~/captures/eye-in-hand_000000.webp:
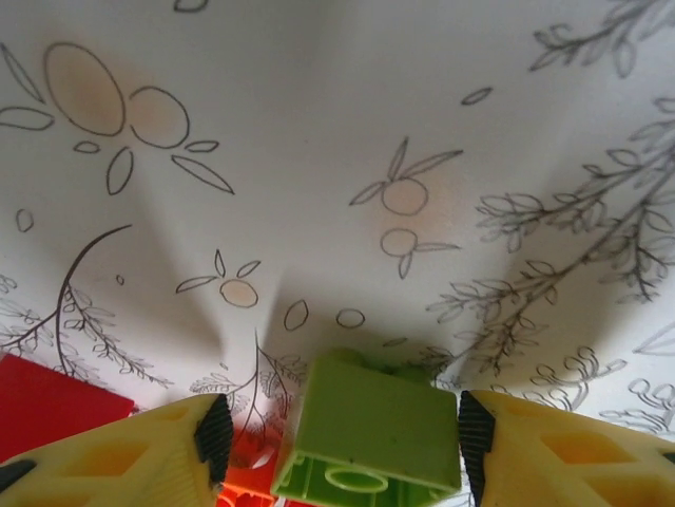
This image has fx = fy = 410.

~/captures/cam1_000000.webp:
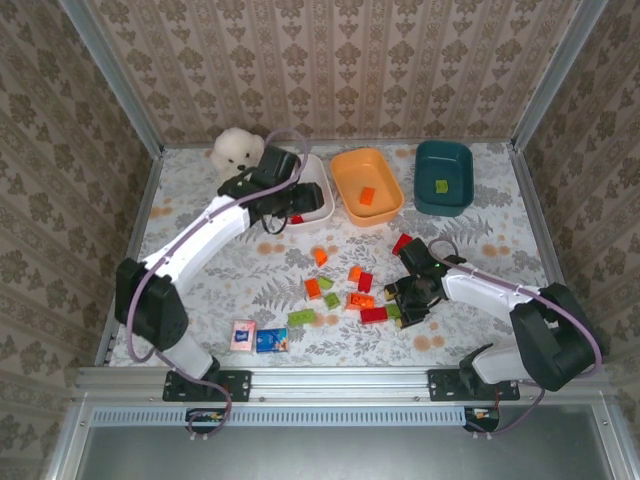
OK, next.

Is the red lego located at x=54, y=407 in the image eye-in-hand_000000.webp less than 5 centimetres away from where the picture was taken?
no
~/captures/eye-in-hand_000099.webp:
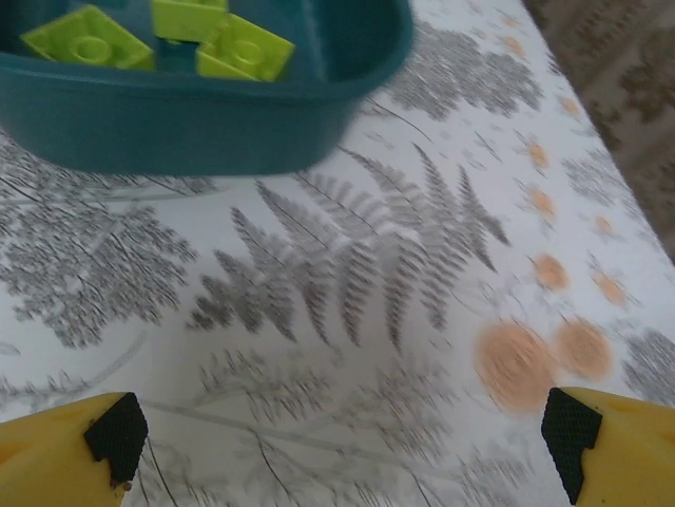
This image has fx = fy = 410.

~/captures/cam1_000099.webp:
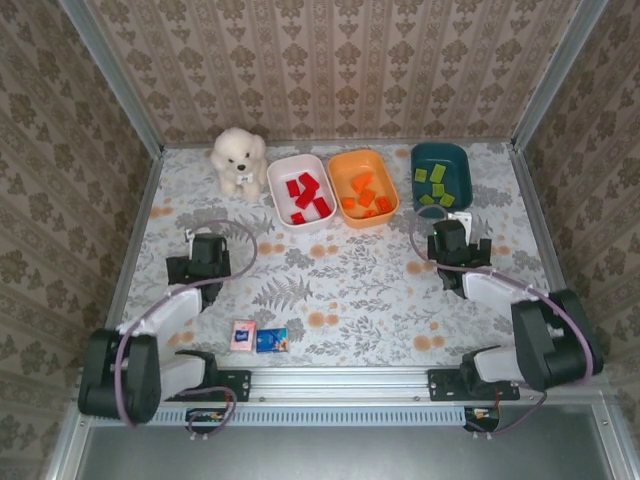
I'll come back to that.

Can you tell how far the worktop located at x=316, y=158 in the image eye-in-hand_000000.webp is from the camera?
approximately 5.8 centimetres
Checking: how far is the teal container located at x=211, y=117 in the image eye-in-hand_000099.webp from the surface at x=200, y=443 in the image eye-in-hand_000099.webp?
approximately 10.6 centimetres
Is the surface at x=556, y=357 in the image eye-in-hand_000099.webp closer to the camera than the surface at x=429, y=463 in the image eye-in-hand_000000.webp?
no
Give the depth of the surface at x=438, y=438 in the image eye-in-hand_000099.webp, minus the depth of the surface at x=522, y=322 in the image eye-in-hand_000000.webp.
8.2 centimetres
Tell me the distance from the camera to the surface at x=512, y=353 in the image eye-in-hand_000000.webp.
approximately 8.3 centimetres
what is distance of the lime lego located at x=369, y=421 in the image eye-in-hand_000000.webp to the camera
approximately 8.1 centimetres
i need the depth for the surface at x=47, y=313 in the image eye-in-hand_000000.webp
approximately 9.9 centimetres
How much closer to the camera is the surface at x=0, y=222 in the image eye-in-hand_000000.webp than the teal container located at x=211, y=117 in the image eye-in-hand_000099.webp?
5.2 centimetres
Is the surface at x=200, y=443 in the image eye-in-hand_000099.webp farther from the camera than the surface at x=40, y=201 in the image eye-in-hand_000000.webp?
yes
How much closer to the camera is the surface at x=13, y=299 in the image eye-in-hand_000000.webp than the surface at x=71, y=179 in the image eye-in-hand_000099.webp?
6.3 centimetres
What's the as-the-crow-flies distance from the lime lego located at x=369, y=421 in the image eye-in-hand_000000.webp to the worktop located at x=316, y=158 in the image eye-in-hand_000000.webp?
approximately 5.3 centimetres
